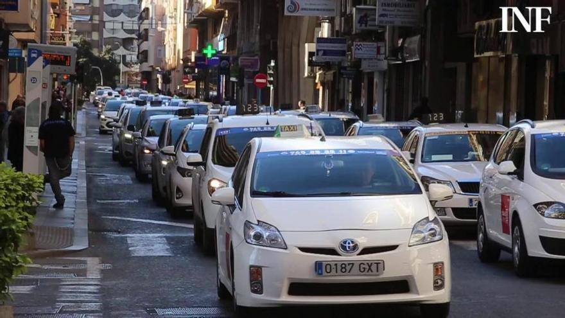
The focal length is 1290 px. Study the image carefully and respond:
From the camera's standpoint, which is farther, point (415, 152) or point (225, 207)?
point (415, 152)

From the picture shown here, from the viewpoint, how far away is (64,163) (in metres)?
22.2

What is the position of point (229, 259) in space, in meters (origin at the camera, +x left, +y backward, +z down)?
(0.42, -10.30, 0.80)

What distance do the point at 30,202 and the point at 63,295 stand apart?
164 centimetres

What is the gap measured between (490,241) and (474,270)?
613 mm

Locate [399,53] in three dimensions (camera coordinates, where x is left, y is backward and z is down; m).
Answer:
(-4.14, -45.72, -3.72)

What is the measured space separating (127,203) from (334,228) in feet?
50.7

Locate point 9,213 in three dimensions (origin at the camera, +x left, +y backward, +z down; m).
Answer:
(1.88, -8.91, 0.38)

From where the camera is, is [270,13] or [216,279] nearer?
[216,279]

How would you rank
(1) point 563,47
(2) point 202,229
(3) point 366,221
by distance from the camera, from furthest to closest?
1. (1) point 563,47
2. (2) point 202,229
3. (3) point 366,221

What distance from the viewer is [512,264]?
47.0 ft

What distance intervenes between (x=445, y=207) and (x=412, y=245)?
7783 mm

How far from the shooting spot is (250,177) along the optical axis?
1061 centimetres

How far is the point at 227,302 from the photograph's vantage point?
11445mm

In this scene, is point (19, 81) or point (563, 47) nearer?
point (563, 47)

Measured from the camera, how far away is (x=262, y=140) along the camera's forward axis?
11344 millimetres

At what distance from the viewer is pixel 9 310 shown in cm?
884

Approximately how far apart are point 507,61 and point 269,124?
711 inches

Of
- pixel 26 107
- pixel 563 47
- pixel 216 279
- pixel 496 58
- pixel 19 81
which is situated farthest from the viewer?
pixel 19 81

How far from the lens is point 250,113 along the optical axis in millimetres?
24344

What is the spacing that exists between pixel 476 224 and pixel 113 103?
4803 centimetres

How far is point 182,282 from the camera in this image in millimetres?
13031

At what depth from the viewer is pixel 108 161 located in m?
39.7
